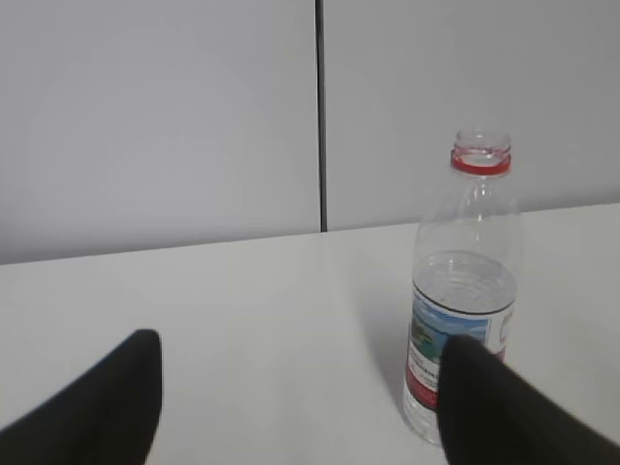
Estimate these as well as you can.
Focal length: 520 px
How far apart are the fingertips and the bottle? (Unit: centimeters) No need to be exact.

20 cm

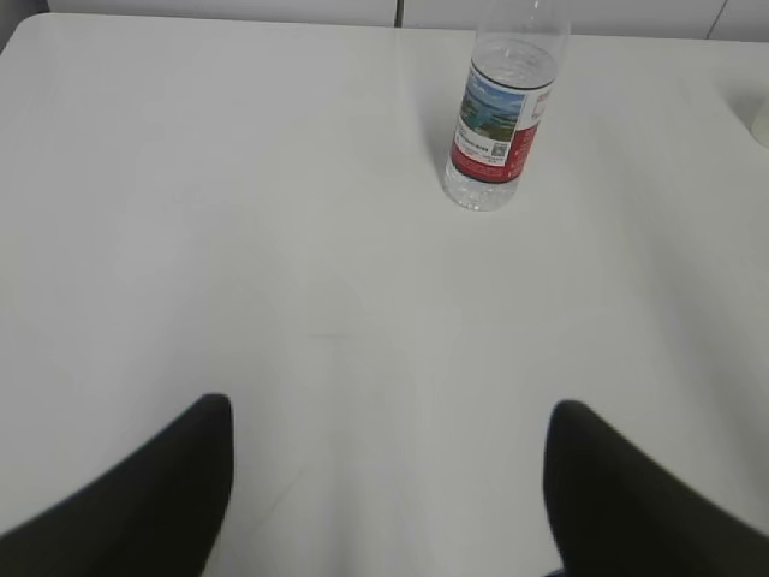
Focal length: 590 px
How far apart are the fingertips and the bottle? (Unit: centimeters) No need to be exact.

34 cm

